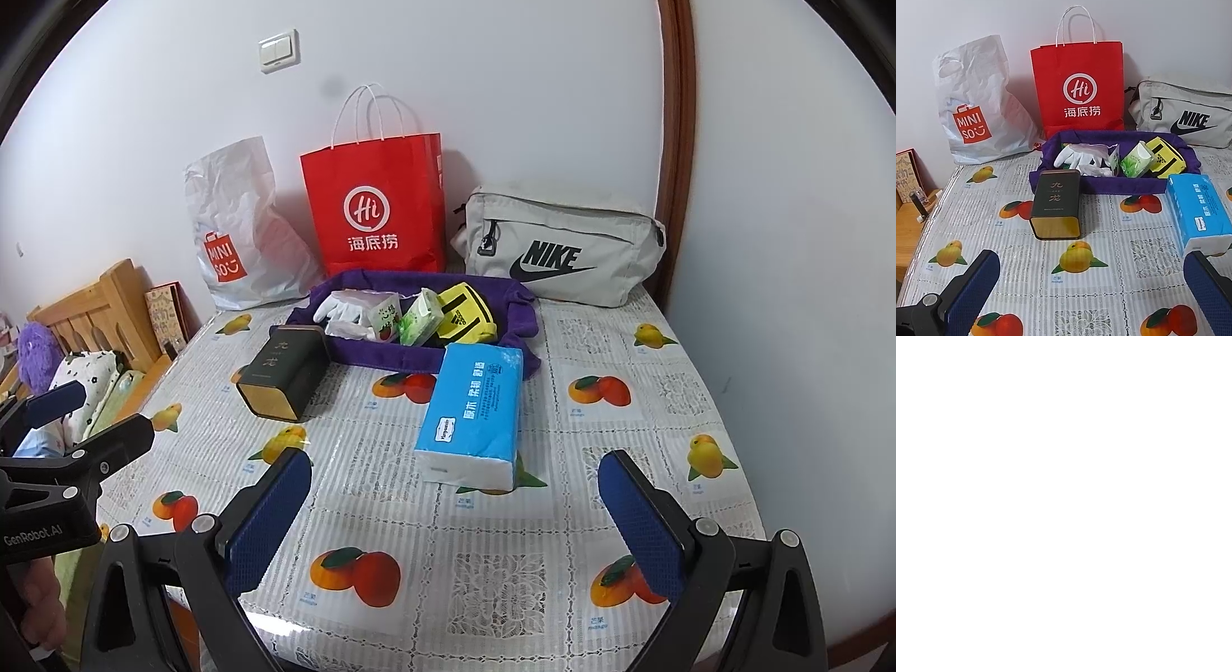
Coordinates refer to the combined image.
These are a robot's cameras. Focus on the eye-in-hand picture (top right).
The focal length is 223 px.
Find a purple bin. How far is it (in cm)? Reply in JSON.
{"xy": [1114, 186], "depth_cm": 44.3}
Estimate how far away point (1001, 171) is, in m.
0.529
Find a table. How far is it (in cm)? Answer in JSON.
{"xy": [1095, 300], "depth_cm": 29.0}
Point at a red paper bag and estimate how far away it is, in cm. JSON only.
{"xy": [1079, 85], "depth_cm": 51.6}
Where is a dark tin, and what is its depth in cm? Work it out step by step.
Pixel: (1055, 205)
Endpoints: (1032, 205), (1079, 205)
Span in pixels = 1079 - 1032 = 47 px
Physical span ≈ 7.7 cm
Depth = focal length · physical span / span in pixels = 223 · 7.7 / 47 = 36.5 cm
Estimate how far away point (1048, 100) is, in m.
0.541
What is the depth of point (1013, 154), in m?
0.566
